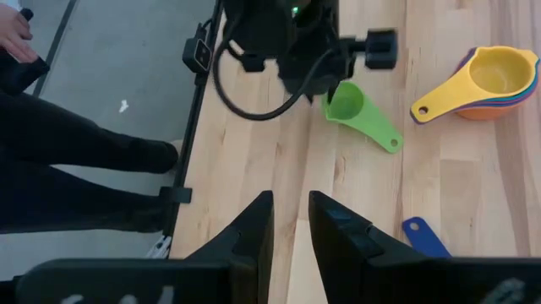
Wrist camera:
**Question:** Approach-axis distance from fingertips to the small green plastic measuring cup @ (352, 111), please. Measure in inches. Leave out the unit.
**Answer:** 12

**Question:** Would you say the small green plastic measuring cup @ (352, 111) is left or right of the gripper?
**Answer:** right

